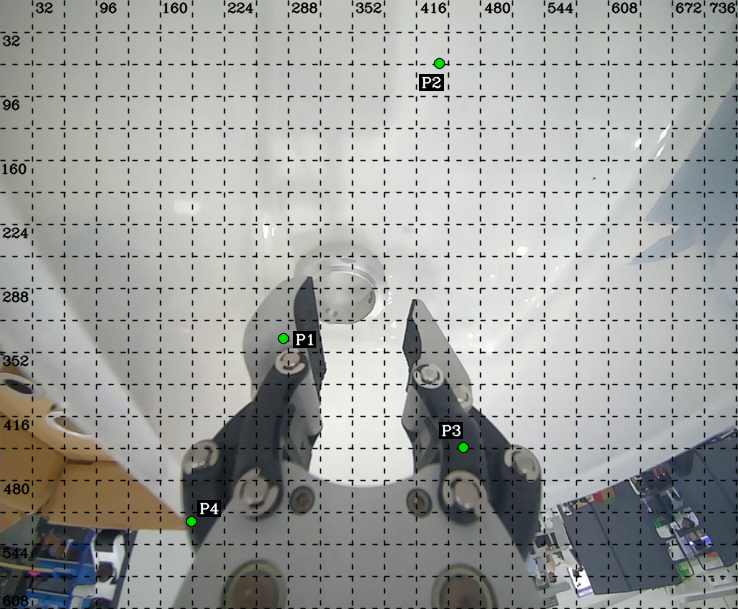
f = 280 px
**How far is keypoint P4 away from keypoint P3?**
6.6 centimeters

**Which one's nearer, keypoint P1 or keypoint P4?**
Keypoint P4

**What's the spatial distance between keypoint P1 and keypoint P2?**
11.0 centimeters

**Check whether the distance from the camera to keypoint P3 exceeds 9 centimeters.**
No

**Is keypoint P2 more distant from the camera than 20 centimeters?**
No

